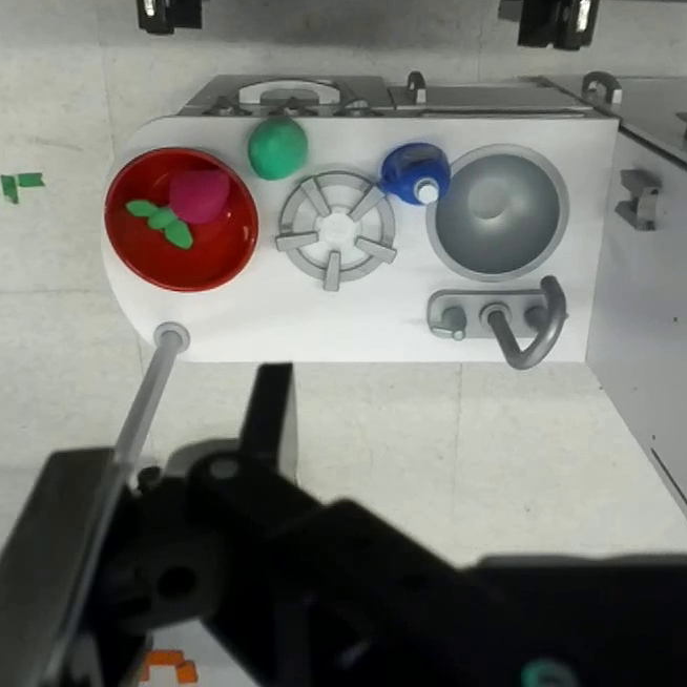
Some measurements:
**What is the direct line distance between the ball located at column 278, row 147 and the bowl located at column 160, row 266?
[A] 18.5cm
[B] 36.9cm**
A

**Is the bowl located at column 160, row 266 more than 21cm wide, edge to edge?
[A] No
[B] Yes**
A

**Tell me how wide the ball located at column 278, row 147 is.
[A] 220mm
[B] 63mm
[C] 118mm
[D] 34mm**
B

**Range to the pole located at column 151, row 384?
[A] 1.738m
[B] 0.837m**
B

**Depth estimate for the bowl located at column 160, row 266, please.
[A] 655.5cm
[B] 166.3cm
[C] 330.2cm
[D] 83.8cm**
D

